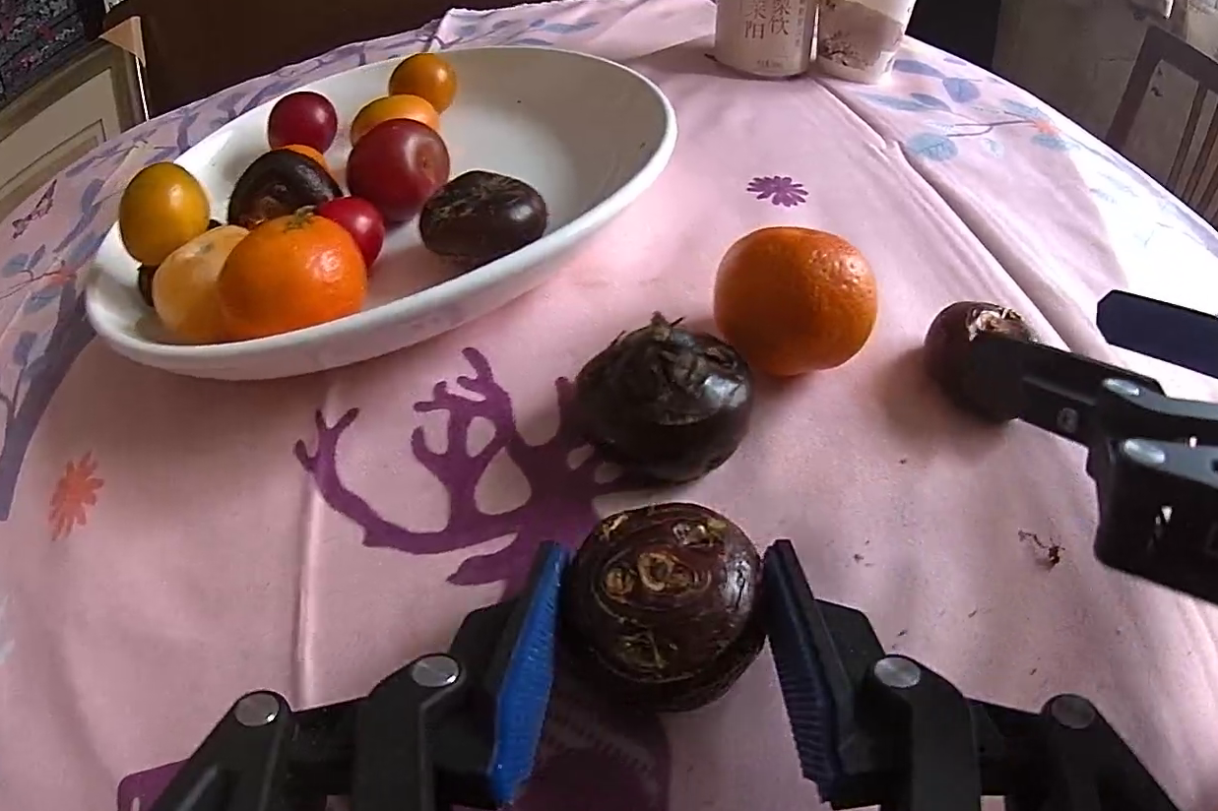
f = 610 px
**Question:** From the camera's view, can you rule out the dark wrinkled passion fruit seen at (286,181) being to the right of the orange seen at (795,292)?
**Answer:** yes

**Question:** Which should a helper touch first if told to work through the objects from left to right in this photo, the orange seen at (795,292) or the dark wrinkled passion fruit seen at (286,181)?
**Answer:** the dark wrinkled passion fruit

